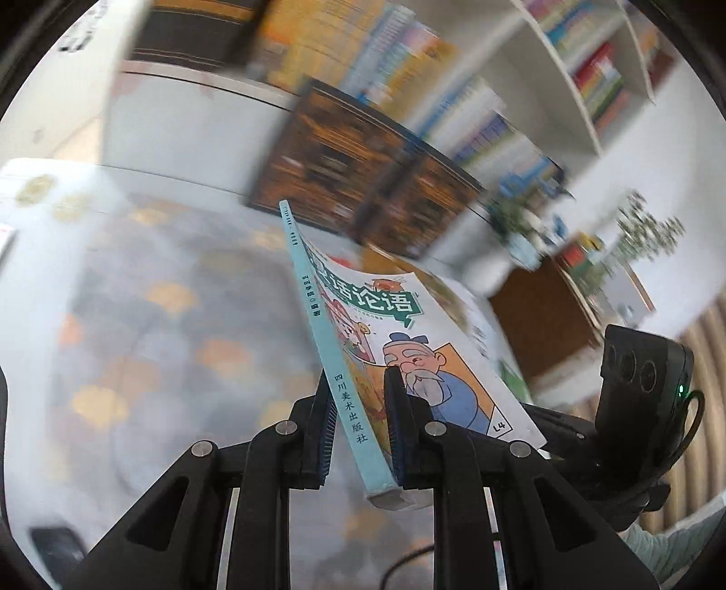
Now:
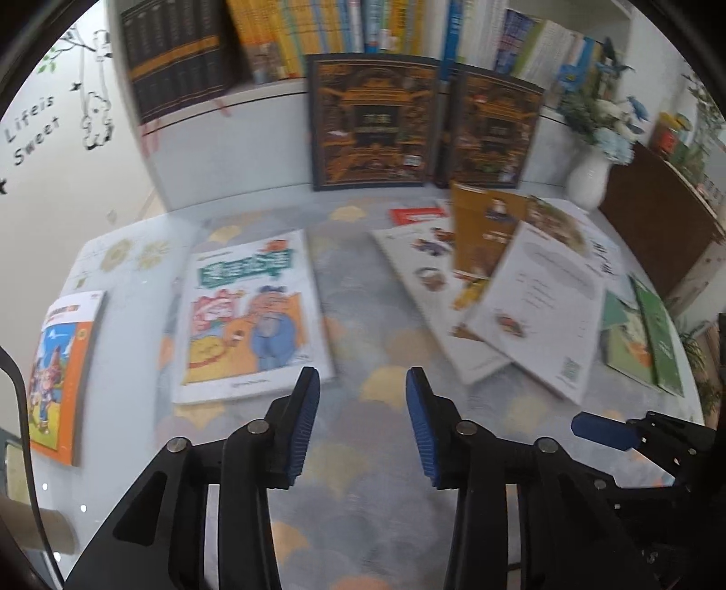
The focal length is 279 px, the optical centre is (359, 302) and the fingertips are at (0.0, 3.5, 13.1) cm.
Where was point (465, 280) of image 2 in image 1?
[363, 333]
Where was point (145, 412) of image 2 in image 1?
[38, 396]
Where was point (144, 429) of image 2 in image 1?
[35, 416]
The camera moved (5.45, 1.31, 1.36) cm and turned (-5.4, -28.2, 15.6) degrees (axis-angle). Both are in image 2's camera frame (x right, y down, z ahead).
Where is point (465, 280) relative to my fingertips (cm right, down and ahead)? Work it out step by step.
In image 1: (363, 333)
Lens distortion: too large to triangulate
Depth: about 30.8 cm
Right of the camera: about 12.4 cm
Down from the camera: about -2.6 cm
Offset = (right, down, depth) - fingertips = (12.4, -2.6, 30.8) - (0.0, 3.5, 13.1) = (12.4, -6.1, 17.7) cm
Between the fingers? no
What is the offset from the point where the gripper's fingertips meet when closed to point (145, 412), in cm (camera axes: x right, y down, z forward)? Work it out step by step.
In image 1: (38, 396)
Lens distortion: too large to triangulate
Depth: about 21.4 cm
Right of the camera: about -22.9 cm
Down from the camera: about 11.8 cm
Offset = (right, down, depth) - fingertips = (-22.9, 11.8, 21.4) - (0.0, 3.5, 13.1) = (-22.9, 8.3, 8.3) cm
Between the fingers? no
